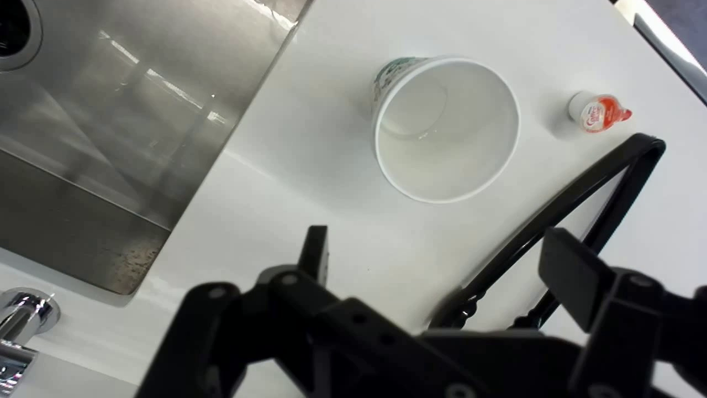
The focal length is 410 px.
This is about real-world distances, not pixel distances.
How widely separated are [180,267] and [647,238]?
49.8 centimetres

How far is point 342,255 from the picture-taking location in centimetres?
41.5

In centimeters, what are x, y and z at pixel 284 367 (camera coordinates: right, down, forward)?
(-2.0, 4.7, 11.4)

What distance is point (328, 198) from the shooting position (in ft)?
1.27

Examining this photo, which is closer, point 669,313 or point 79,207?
point 669,313

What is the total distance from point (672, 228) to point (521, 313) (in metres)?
0.19

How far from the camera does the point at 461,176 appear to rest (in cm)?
28.3

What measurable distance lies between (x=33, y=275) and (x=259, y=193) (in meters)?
0.23

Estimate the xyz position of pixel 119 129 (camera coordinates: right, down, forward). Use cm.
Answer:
(-29.8, -9.0, 50.9)

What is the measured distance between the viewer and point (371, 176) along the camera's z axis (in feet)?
1.25

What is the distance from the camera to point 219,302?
103 millimetres

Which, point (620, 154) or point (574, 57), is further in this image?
point (620, 154)

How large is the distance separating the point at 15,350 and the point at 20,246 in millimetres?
110

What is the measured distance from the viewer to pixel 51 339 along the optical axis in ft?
1.38

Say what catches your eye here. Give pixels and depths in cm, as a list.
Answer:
- small red-and-white tub [599,113]: 34.9 cm

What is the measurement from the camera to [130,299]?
41.6 cm

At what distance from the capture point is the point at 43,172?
0.52m

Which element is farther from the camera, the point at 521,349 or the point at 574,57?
the point at 574,57
